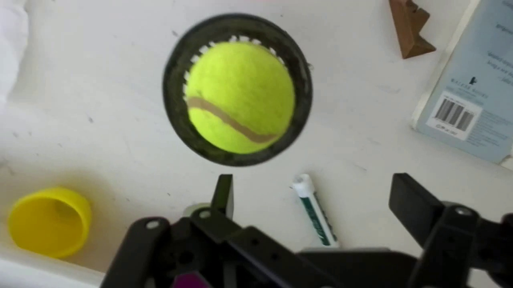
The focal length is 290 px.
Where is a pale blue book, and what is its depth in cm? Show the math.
Location: (471, 91)
Opposite edges: (461, 18), (461, 150)
Apparent span = 150 - 18 = 132 px
True span ≈ 13.0 cm
Depth = focal length · true span / apparent span = 290 · 13.0 / 132 = 28.6 cm
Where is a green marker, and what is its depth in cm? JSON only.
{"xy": [317, 214], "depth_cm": 31.3}
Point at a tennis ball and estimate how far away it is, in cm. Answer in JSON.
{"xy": [240, 96], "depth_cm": 14.7}
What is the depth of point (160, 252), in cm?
10.0
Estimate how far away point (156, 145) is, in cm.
27.4
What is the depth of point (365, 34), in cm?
27.1
